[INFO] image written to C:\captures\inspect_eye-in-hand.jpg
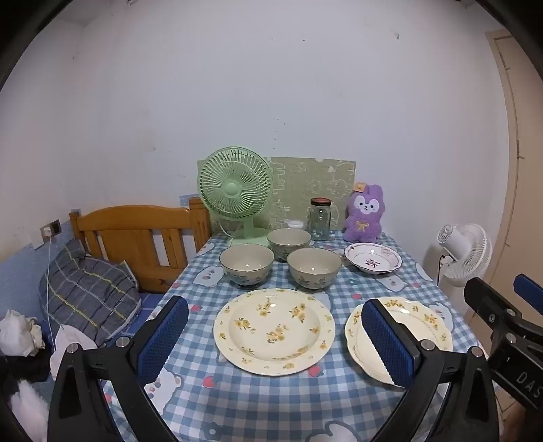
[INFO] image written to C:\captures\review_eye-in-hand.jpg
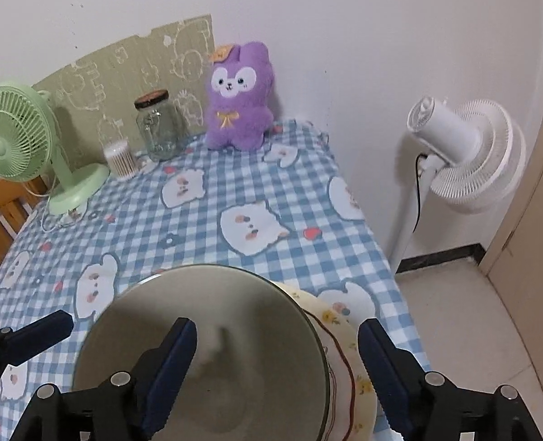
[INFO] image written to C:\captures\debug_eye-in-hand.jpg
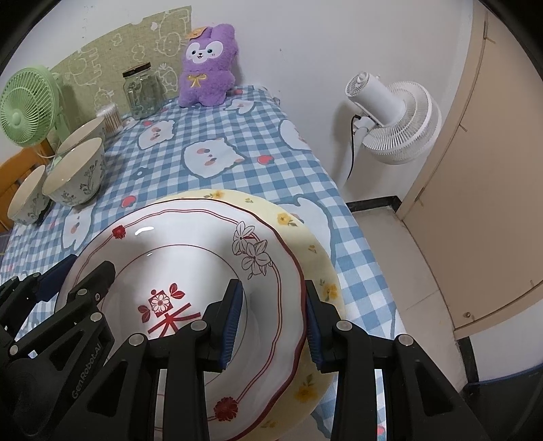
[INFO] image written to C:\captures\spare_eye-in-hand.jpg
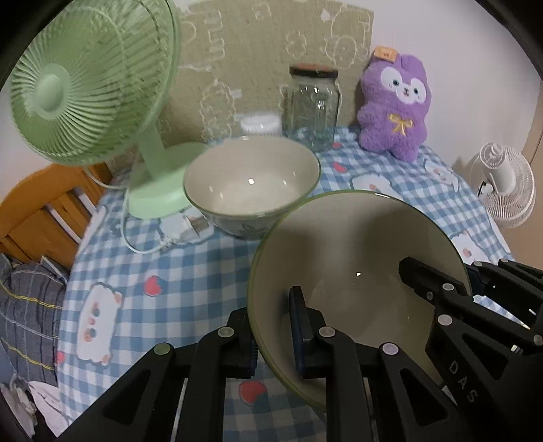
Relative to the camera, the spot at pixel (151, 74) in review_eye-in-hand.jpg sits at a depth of 507 mm.
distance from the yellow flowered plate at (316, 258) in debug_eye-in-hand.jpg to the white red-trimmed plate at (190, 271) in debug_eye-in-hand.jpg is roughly 91 mm
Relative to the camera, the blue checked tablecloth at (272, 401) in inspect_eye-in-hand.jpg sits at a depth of 226 mm.
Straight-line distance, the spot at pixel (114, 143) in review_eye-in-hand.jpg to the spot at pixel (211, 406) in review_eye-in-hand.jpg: 535 mm.
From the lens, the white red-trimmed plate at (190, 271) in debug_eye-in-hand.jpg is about 145 mm away.
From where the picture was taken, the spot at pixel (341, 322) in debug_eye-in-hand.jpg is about 77 mm away.
